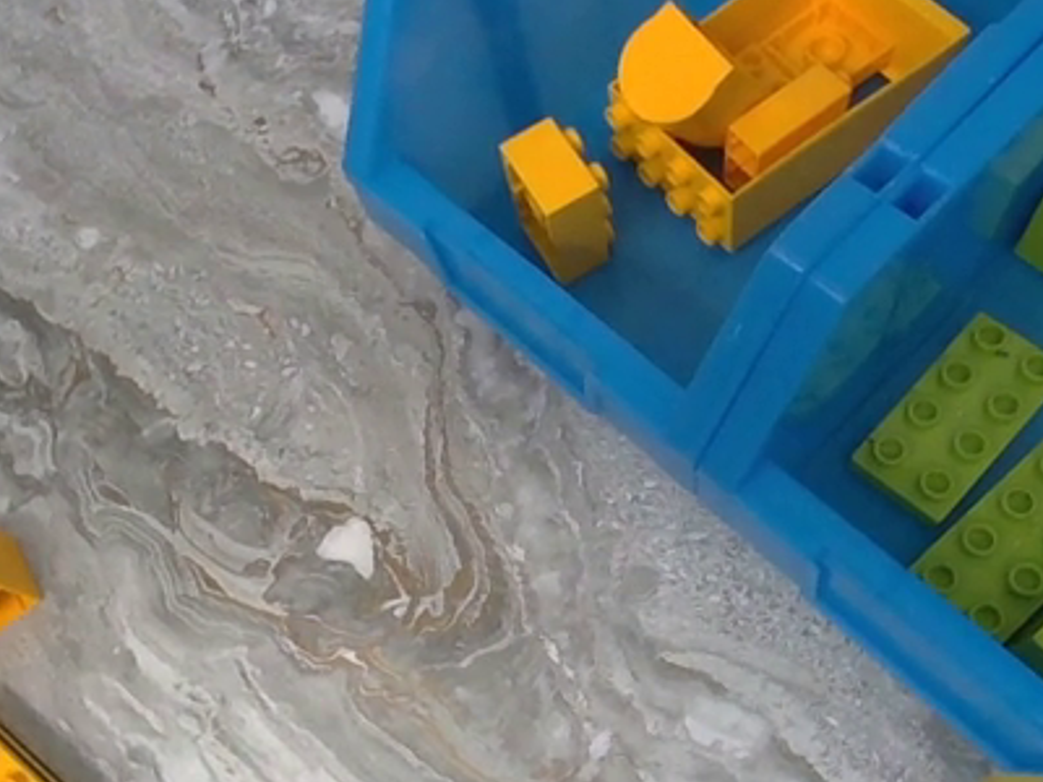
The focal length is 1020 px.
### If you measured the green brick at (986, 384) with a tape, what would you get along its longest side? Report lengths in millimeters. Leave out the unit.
64

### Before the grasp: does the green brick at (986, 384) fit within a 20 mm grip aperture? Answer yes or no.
no

